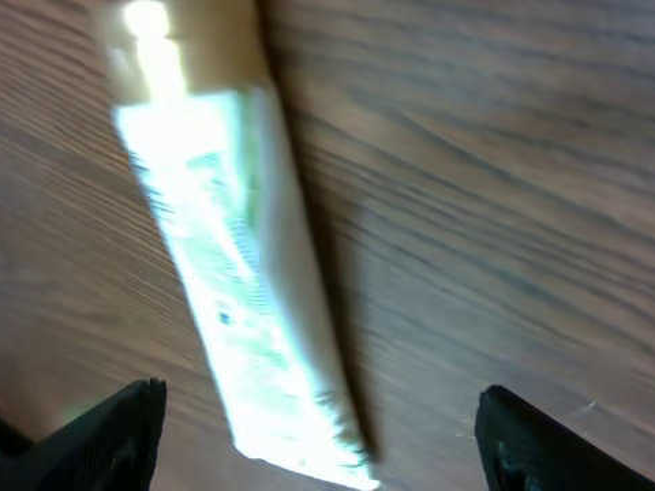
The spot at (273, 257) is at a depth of 151mm.
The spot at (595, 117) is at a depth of 122mm.
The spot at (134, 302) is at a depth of 238mm.
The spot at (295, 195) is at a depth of 154mm.
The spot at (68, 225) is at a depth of 232mm.
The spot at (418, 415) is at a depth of 192mm.
